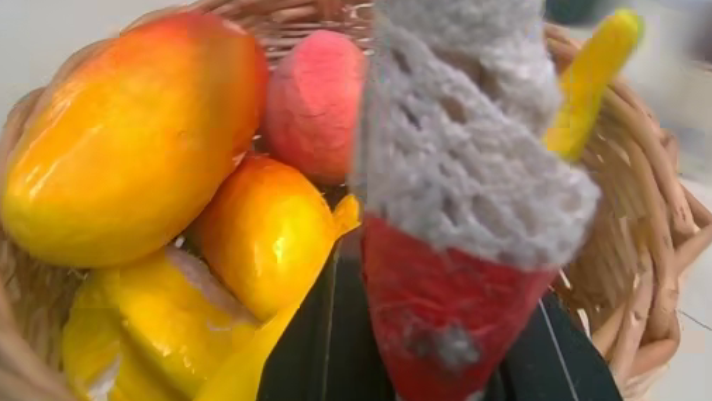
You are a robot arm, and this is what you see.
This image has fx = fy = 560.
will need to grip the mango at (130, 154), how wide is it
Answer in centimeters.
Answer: 5.3 cm
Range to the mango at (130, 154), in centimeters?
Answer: 14.9 cm
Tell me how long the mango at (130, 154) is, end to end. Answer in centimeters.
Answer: 9.4 cm
